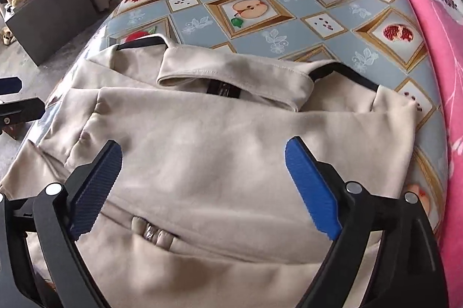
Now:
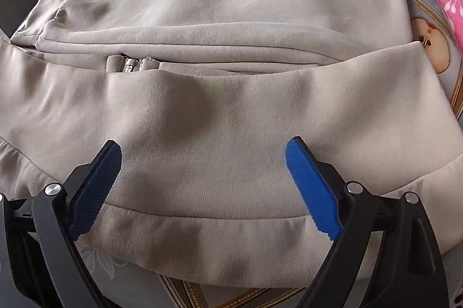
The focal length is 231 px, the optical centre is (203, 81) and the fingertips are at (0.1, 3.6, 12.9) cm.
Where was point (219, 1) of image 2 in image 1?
[229, 172]
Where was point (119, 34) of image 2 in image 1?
[141, 201]
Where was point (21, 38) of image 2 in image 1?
[50, 151]
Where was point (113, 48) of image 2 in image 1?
[137, 212]
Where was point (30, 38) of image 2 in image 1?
[59, 156]
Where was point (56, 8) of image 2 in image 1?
[80, 126]
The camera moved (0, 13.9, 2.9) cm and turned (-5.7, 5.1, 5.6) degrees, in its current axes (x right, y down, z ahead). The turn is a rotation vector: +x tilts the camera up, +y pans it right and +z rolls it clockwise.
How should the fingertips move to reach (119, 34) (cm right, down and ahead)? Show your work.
In image 1: (141, 201)
Lens distortion: too large to triangulate
Estimated depth ≈ 17.5 cm
Right of the camera ≈ -6.7 cm
Down from the camera ≈ -3.8 cm
Offset = (right, down, depth) - fingertips = (-6.7, -3.8, 17.5) - (0.1, 3.6, 12.9) = (-6.8, -7.4, 4.6) cm
Between the fingers? no
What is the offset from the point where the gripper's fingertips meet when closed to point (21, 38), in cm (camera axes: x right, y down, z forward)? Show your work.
In image 1: (50, 151)
Lens distortion: too large to triangulate
Estimated depth ≈ 21.1 cm
Right of the camera ≈ -21.9 cm
Down from the camera ≈ -5.2 cm
Offset = (right, down, depth) - fingertips = (-21.9, -5.2, 21.1) - (0.1, 3.6, 12.9) = (-22.0, -8.8, 8.2) cm
Between the fingers? no
